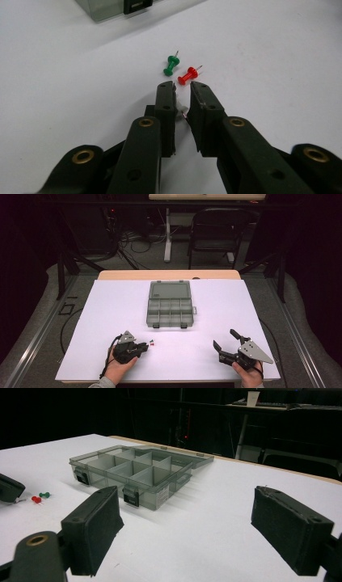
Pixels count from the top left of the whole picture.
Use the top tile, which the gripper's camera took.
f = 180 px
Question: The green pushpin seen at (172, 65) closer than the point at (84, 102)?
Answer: Nope

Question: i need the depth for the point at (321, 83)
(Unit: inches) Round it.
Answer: 6

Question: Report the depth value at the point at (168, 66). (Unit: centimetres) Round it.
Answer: 12

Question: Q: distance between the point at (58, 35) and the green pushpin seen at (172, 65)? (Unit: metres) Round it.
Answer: 0.08

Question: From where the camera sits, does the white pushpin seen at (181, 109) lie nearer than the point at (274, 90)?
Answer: Yep

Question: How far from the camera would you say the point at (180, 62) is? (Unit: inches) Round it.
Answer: 5

